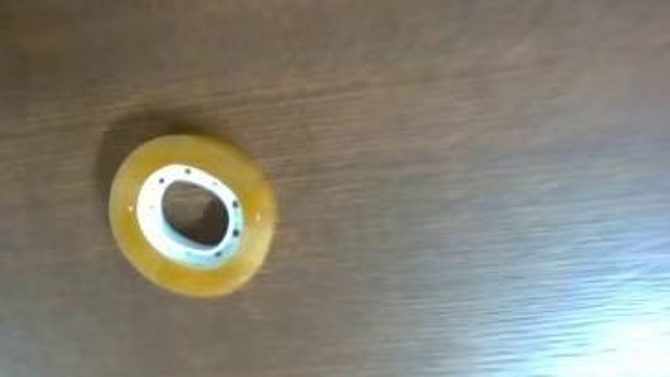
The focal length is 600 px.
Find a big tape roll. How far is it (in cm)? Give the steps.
Location: (198, 270)
Endpoints: (111, 187), (270, 240)
Apparent size = sqrt((270 - 111)**2 + (240 - 187)**2) = 168 px
True size ~ 5.8 cm
Distance = focal length * true size / apparent size = 600 * 5.8 / 168 = 20.7 cm
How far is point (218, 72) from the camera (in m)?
0.21
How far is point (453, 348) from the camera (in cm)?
22.0
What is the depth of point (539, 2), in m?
0.20
